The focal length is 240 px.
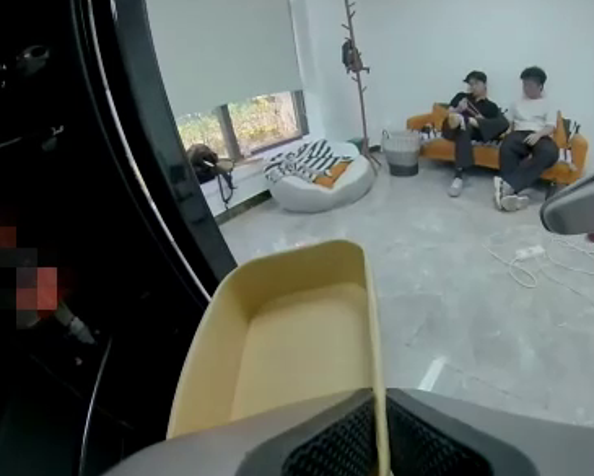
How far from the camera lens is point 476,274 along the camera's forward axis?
3.175ft

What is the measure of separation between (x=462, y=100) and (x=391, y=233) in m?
1.840

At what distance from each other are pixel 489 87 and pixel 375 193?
1.773 m

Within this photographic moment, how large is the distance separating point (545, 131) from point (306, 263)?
2.441 meters

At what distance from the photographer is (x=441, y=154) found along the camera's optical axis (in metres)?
2.058

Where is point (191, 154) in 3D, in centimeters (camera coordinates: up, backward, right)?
(66.1, -199.6, -85.7)

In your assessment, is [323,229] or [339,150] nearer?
[323,229]

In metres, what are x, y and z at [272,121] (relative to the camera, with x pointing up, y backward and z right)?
(1.237, -2.636, -0.303)

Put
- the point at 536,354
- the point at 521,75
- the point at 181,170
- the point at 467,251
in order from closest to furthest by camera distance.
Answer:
the point at 181,170, the point at 536,354, the point at 467,251, the point at 521,75

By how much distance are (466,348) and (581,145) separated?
2.094 meters

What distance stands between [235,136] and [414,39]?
2.232 meters

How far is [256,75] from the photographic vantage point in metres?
2.250

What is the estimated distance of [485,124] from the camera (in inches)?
60.53

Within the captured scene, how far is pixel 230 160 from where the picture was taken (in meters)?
2.252

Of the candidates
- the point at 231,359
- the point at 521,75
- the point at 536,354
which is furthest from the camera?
the point at 521,75

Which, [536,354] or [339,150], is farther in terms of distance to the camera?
[339,150]

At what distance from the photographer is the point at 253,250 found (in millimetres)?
1727

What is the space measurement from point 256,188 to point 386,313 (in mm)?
1772

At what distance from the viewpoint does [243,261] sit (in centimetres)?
163.0

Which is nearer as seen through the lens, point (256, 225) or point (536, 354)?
point (536, 354)

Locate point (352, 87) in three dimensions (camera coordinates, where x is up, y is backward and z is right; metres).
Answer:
(1.792, -2.670, 0.544)

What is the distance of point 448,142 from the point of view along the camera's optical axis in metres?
1.966

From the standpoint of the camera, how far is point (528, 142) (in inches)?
52.12
